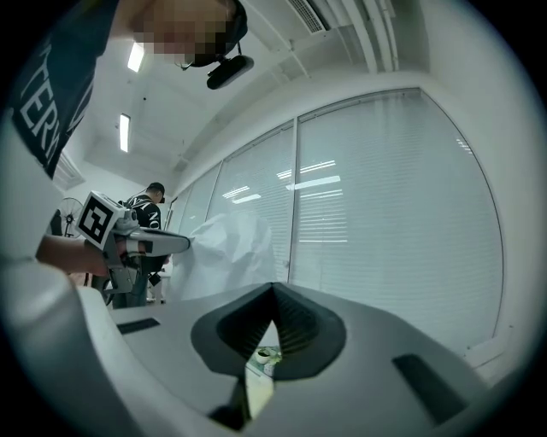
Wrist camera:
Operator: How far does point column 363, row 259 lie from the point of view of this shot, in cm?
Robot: 47.1 cm.
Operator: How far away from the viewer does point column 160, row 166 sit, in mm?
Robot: It's roughly 2734 mm from the lens.
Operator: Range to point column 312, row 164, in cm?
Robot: Somewhere near 75.8 cm.
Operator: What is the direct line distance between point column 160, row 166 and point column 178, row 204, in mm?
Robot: 1639 mm
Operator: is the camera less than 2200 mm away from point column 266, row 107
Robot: yes
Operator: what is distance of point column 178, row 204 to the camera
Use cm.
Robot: The camera is 235.9 cm from point column 178, row 204.
